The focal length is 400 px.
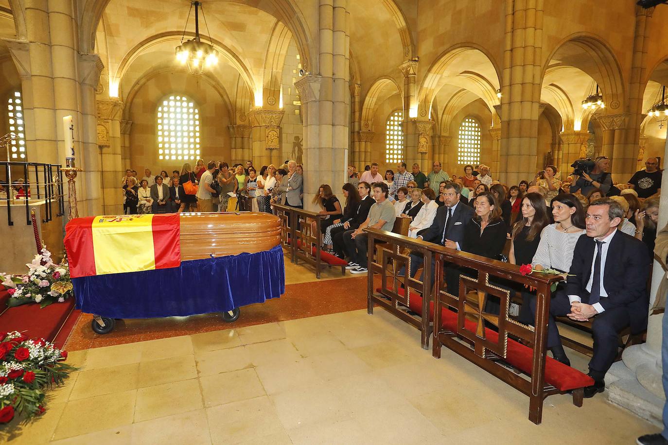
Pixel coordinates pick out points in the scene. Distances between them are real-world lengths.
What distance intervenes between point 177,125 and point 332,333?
54.6 feet

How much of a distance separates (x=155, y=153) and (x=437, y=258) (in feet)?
56.1

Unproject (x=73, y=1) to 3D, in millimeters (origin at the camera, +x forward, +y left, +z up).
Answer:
(6723, 4344, 3689)

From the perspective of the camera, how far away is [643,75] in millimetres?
13102

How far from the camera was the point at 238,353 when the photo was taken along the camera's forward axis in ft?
11.6

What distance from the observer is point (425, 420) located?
261 centimetres

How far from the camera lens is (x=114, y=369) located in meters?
3.24

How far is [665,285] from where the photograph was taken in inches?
92.8

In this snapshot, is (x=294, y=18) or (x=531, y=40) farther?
(x=531, y=40)

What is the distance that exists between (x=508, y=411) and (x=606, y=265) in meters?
1.34

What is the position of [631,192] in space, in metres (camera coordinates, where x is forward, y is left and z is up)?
(5.20, -3.83, 0.39)

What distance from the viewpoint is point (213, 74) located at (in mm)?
17859

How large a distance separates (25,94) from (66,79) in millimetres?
634

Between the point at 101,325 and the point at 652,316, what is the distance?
4565 millimetres

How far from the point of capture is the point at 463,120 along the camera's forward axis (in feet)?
77.2

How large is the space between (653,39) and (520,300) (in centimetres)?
1447

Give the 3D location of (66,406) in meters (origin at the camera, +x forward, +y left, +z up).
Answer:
(2.74, 1.81, -1.25)

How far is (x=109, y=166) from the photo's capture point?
45.6 feet

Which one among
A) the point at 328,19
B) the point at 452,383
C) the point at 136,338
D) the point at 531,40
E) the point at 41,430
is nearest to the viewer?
the point at 41,430

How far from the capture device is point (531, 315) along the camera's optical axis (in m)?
3.31

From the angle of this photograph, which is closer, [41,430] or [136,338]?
[41,430]

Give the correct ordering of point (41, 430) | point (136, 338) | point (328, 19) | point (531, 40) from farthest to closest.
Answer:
1. point (531, 40)
2. point (328, 19)
3. point (136, 338)
4. point (41, 430)

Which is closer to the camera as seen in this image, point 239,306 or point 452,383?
point 452,383
